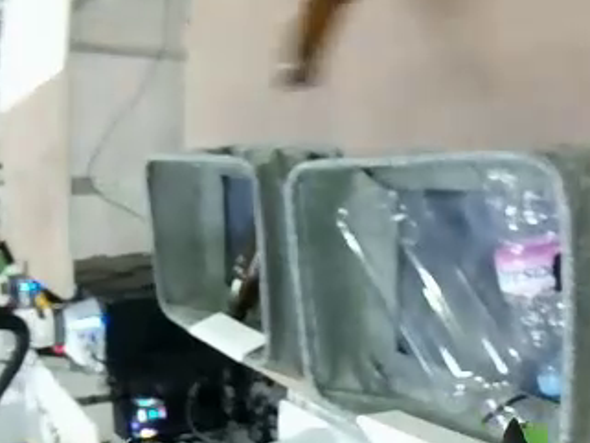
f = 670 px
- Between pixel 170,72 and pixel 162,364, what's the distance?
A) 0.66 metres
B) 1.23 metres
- B
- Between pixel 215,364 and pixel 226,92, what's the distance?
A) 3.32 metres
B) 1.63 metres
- B
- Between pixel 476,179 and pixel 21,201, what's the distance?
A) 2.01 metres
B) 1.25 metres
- A
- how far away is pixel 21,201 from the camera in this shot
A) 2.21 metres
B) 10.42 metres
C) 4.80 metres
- A
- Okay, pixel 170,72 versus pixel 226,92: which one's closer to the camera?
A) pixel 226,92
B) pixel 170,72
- A
